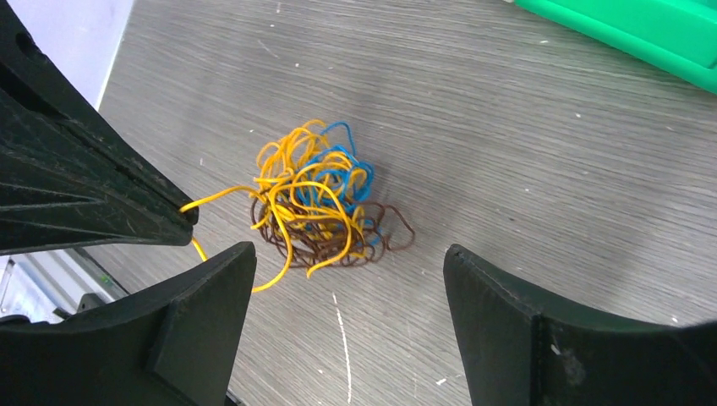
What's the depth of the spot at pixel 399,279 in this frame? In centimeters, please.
approx. 26.0 cm
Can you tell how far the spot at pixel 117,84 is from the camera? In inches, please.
approx. 18.0 in
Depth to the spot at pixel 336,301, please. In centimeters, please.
approx. 28.1 cm
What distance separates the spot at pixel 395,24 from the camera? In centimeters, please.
approx. 28.4 cm
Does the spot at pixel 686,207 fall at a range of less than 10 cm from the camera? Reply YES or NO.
NO
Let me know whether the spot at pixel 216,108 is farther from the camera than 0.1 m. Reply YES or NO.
YES
